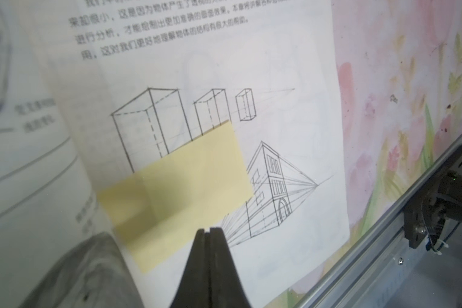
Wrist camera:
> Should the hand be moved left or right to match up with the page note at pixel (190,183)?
left
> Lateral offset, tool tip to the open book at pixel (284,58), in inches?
right by 2 in
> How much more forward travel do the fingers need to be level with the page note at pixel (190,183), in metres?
0.03 m
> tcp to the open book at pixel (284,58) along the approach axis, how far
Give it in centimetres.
8 cm
